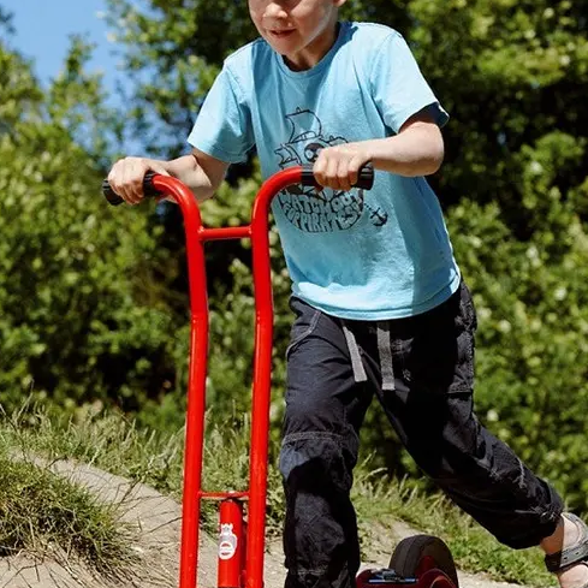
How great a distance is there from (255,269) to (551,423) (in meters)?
10.3

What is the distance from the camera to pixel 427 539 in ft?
28.3

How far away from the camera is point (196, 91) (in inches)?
790

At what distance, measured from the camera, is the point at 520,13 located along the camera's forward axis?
19.8 metres

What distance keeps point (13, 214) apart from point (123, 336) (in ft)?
6.54

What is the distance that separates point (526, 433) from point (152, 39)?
4.68 metres

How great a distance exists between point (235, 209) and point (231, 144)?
10.9m

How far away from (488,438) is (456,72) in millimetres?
11623

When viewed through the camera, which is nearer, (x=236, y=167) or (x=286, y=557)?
(x=286, y=557)

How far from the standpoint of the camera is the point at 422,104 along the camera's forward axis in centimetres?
737

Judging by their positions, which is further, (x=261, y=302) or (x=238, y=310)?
(x=238, y=310)

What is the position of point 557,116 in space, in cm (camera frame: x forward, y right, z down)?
(2145, 181, -122)

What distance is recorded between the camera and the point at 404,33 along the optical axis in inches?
772

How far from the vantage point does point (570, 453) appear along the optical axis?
1695 cm

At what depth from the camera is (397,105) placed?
24.2ft

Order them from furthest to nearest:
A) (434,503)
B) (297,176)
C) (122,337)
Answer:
(122,337)
(434,503)
(297,176)

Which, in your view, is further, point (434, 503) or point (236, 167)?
point (236, 167)

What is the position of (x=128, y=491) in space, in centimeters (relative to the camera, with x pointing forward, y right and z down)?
(1033, -55, 65)

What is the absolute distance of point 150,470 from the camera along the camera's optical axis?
11393mm

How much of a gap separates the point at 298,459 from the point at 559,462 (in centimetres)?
970

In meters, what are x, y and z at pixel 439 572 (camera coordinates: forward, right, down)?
(8.52, 0.40, 0.76)

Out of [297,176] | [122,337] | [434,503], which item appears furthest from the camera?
[122,337]

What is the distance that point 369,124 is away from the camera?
296 inches
